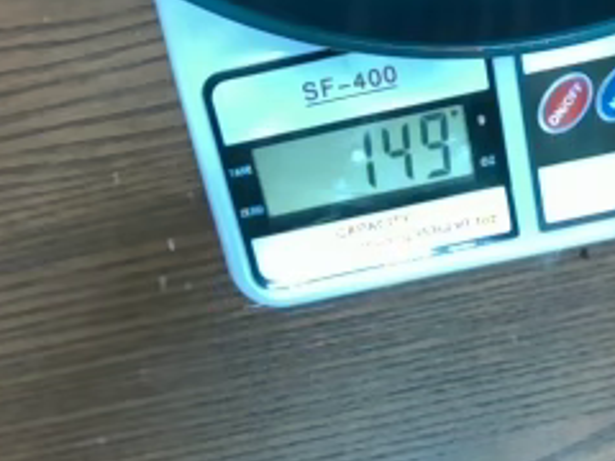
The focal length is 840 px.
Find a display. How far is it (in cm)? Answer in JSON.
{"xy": [403, 152], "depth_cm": 20.5}
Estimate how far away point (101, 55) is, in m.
0.21
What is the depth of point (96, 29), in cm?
21.3
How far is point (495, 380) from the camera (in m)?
0.24
